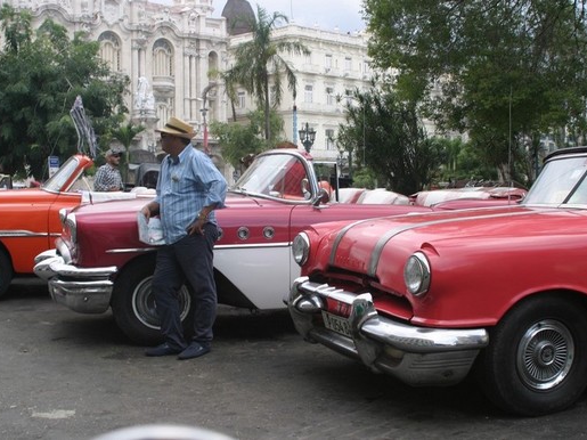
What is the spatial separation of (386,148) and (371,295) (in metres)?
19.2

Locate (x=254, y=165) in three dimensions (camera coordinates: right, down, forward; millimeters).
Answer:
(-372, -520, 7483)

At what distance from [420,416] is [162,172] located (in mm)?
2911

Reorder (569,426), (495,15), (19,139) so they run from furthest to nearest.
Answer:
(19,139), (495,15), (569,426)

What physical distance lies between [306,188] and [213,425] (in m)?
2.97

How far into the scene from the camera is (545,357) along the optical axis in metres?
4.34

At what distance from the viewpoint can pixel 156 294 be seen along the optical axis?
6006mm

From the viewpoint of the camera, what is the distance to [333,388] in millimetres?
5115

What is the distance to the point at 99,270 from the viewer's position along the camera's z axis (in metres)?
6.16

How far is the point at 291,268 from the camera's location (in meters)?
6.53

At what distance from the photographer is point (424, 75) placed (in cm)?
2207

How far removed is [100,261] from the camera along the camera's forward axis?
6.20 m

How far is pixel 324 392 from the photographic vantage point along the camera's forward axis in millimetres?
5001

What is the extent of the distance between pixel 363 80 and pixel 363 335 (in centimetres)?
7378

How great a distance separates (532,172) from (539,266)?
1182 inches

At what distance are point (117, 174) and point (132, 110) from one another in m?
55.5

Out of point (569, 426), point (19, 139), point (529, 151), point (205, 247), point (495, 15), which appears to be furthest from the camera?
point (529, 151)

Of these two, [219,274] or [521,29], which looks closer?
[219,274]

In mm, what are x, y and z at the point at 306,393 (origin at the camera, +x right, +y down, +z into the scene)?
(80, 1111, 4981)

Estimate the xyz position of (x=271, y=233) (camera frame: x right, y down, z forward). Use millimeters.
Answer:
(-181, 110, 6507)

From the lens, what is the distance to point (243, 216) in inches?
256

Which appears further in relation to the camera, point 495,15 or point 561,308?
point 495,15

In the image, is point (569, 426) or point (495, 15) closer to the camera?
point (569, 426)
